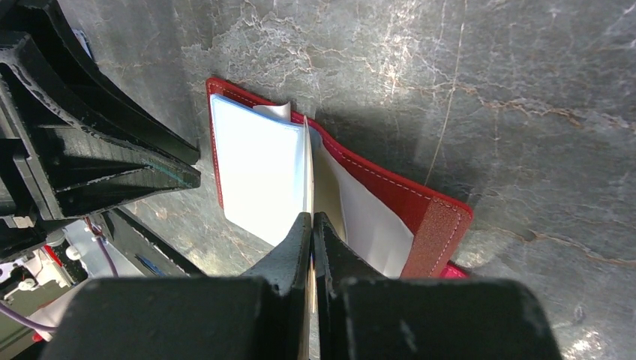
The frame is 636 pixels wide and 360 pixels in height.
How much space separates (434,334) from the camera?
0.100 feet

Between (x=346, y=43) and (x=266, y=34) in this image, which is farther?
(x=266, y=34)

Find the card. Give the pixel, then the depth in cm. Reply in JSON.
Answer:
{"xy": [309, 160], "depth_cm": 15.5}

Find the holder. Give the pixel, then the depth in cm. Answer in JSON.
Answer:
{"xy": [406, 198], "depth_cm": 14.1}

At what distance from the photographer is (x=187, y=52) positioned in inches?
7.60

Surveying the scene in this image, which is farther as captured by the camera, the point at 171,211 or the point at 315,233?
the point at 171,211

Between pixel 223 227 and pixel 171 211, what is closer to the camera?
pixel 223 227

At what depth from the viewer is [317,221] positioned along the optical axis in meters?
0.131

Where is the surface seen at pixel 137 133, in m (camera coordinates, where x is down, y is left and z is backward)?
(-0.031, 0.113, -0.204)

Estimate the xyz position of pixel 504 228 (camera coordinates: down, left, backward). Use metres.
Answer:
(0.019, -0.074, -0.127)

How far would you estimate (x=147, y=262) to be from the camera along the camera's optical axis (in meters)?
0.472

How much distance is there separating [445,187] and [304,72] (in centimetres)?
8.0

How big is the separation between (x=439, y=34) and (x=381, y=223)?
0.266 feet

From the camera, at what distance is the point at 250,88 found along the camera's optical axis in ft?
0.572

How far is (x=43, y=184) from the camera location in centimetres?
16.5

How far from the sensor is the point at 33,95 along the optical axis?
0.141m

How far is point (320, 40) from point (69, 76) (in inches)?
5.53

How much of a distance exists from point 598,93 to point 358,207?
9.4 centimetres

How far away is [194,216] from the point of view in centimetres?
30.0
